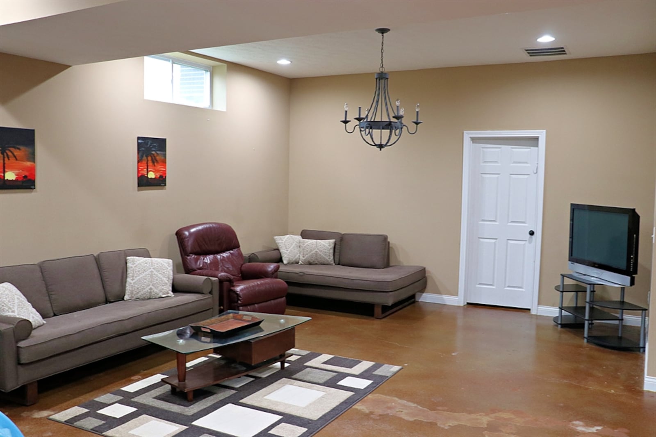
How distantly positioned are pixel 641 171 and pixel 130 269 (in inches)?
196

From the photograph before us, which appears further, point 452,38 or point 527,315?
point 527,315

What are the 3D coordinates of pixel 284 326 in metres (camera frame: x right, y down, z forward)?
(-0.32, 0.79, 4.25)

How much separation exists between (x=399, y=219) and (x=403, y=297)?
1135 mm

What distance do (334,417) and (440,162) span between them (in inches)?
156

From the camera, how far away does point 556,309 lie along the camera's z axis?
627 cm

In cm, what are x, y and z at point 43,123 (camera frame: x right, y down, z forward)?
(-225, -75, 461)

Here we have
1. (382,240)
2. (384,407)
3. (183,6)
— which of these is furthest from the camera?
(382,240)

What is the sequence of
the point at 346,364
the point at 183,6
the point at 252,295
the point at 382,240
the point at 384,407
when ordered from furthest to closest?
the point at 382,240 → the point at 252,295 → the point at 346,364 → the point at 384,407 → the point at 183,6

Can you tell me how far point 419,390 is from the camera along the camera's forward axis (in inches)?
158

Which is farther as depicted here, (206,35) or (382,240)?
(382,240)

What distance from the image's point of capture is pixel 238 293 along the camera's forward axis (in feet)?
17.5

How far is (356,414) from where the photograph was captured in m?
3.59

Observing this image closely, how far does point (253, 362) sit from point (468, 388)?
1515 millimetres

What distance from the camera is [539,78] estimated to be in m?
6.25

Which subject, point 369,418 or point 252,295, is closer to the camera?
point 369,418

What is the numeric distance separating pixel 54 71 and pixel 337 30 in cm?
250

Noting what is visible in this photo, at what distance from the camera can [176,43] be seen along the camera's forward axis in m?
4.02

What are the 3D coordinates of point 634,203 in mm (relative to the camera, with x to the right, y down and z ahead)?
(3086, -155, 5871)

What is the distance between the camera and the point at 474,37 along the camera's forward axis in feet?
17.0

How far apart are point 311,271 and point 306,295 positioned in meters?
0.28

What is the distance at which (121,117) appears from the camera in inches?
207

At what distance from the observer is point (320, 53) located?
5.95m
